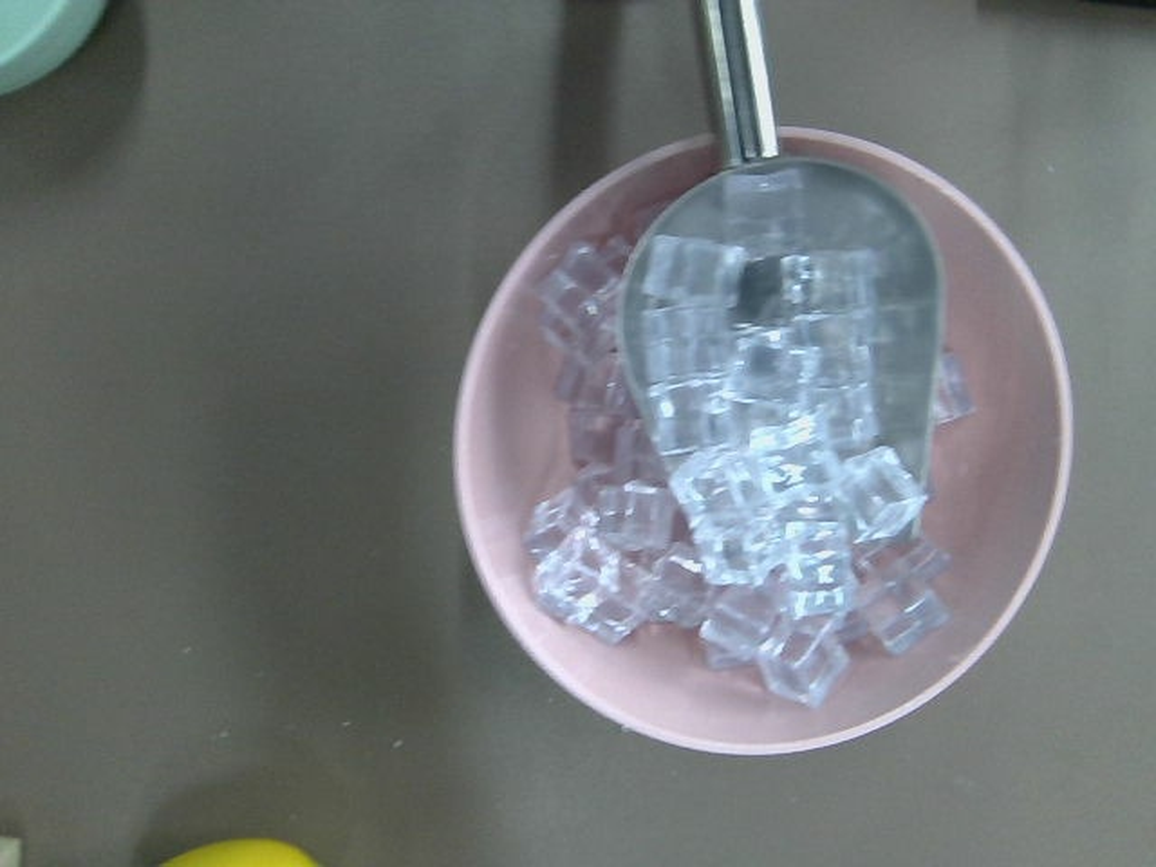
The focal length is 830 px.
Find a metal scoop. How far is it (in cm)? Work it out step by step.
Location: (817, 203)
Edges: (665, 211), (938, 257)
Size in pixels = sqrt((938 - 665)^2 + (257 - 211)^2) = 277 px
Actual size ≈ 8.3 cm
Depth = focal length * actual size / size in pixels = 830 * 8.3 / 277 = 24.9 cm
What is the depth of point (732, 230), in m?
0.27
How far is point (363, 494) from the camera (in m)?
0.36
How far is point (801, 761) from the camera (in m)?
0.38
